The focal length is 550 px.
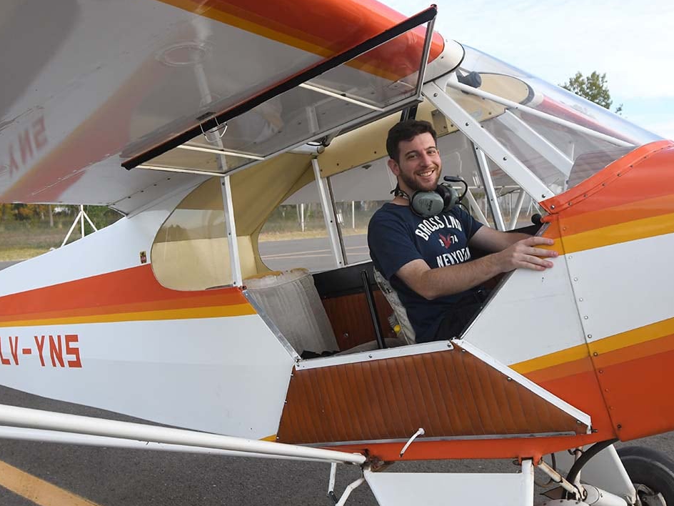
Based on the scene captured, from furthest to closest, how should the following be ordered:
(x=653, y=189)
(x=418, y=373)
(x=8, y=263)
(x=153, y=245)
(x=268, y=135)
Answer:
(x=8, y=263), (x=153, y=245), (x=268, y=135), (x=418, y=373), (x=653, y=189)

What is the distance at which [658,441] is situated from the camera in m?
3.59

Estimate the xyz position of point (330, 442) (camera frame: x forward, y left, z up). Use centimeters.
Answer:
(232, 3, -79)

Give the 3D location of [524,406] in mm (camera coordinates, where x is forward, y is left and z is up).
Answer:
(1837, -624, -509)

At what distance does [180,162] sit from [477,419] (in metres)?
1.70

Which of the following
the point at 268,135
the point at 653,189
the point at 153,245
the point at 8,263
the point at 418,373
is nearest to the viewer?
the point at 653,189

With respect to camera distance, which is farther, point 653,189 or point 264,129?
point 264,129

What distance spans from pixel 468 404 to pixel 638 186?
91 cm

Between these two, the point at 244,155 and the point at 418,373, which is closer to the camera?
the point at 418,373

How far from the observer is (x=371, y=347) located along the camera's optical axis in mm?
2664

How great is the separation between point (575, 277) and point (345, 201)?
1.78 metres

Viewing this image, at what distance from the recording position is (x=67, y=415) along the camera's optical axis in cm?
146

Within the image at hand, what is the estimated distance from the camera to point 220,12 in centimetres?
144

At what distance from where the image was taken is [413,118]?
2.67 meters

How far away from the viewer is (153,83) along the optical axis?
5.84ft

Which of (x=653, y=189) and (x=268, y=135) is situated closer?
(x=653, y=189)

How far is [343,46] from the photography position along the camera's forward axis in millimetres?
1784

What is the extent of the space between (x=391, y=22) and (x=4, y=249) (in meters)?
24.5

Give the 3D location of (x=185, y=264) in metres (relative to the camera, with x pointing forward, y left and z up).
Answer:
(2.85, 0.78, -0.06)

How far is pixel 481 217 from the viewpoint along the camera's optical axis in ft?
9.70

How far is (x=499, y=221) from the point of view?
9.33 ft

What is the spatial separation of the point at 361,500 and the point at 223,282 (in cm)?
143

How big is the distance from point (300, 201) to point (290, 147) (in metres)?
0.81
